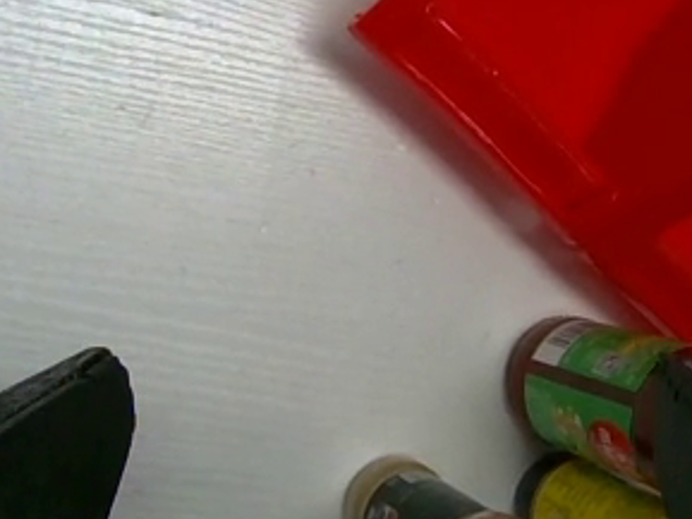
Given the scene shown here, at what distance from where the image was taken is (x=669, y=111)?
1.069 feet

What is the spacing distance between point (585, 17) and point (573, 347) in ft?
0.445

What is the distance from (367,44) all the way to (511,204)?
9.5 centimetres

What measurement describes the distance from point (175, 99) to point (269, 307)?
0.260 ft

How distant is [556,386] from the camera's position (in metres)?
0.346

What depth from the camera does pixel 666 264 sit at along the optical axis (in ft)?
1.152

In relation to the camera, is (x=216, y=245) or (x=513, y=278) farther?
(x=513, y=278)

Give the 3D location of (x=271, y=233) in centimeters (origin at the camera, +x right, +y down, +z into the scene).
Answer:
(-2.6, -0.9, 33.9)

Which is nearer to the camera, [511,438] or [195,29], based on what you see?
[195,29]

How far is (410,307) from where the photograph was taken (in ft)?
1.184

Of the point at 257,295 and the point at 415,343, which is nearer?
the point at 257,295

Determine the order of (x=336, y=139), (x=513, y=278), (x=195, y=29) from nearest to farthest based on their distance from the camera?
1. (x=195, y=29)
2. (x=336, y=139)
3. (x=513, y=278)

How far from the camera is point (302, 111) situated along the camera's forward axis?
0.339 m

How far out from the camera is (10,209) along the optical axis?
1.006 feet

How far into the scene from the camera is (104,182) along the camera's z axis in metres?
0.317

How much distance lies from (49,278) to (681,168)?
0.709ft

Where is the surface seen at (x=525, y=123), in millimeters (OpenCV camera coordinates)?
(64, -48, 329)

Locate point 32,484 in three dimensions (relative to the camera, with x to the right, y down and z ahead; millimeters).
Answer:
(-38, 28, 118)

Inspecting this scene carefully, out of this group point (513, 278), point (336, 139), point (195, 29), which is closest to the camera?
point (195, 29)

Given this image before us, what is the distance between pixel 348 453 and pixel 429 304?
2.54 inches

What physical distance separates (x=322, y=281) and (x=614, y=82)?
0.473 ft

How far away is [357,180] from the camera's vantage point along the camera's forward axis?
349 millimetres

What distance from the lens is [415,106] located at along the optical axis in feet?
1.167
